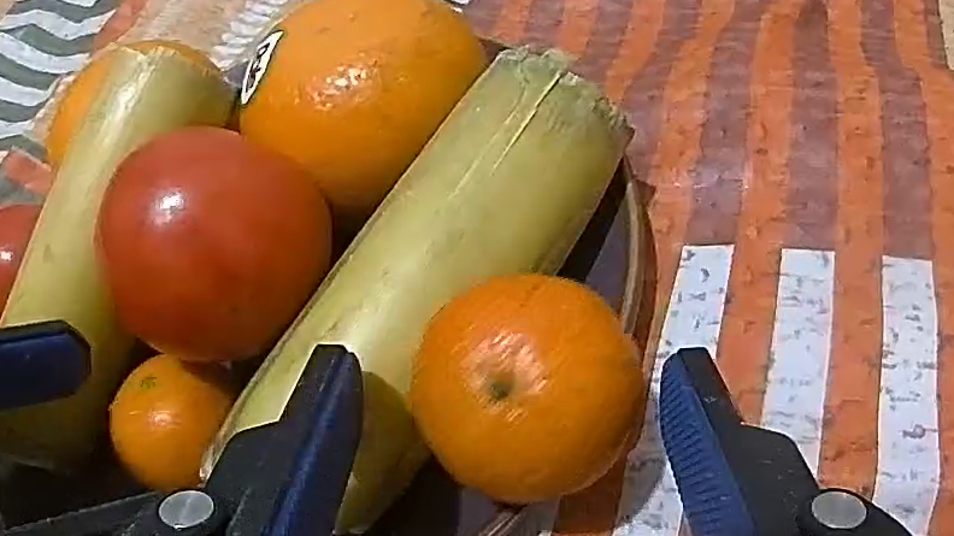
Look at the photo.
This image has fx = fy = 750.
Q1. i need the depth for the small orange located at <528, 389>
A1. Approximately 10.6 centimetres

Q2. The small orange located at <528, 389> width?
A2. Approximately 3.5 centimetres

